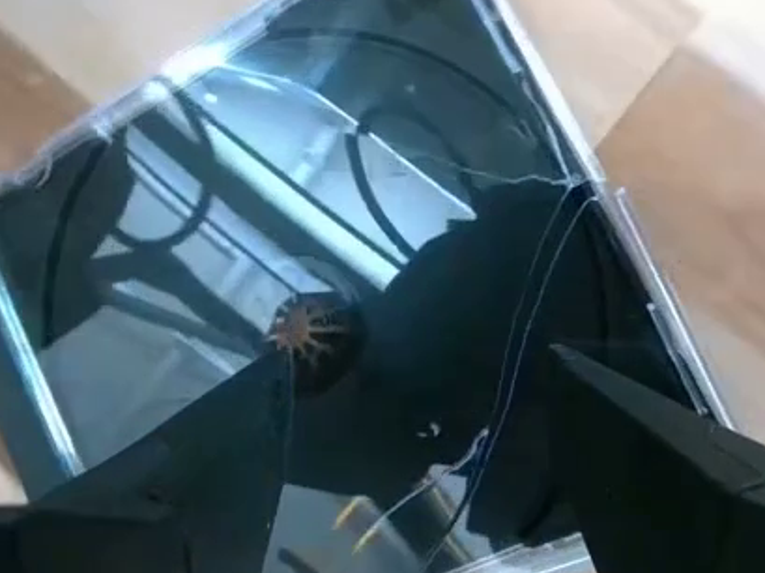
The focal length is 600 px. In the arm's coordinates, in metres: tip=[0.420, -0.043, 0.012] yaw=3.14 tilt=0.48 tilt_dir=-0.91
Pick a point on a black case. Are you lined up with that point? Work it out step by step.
Black case: at (277, 268)
Spot straight below the gripper: (437, 359)
Offset right in the image ≈ -0.036 m
Offset up in the image ≈ 0.019 m
Image right, in the arm's axes = (cos(yaw), sin(yaw)) = (cos(3.14), sin(3.14)) = (-1.000, 0.002)
Image up, in the arm's axes = (-sin(yaw), cos(yaw)) = (-0.002, -1.000)
Move = offset right × image right + offset up × image up = -0.036 × (-1.000, 0.002) + 0.019 × (-0.002, -1.000) = (0.036, -0.019) m
Target = tip + move = (0.420, -0.043) + (0.036, -0.019) = (0.456, -0.062) m
Length of the move = √(0.036² + (-0.019)²) = 0.041 m
Lined up (within 0.02 m)? 0.041 ≥ 0.02, so no
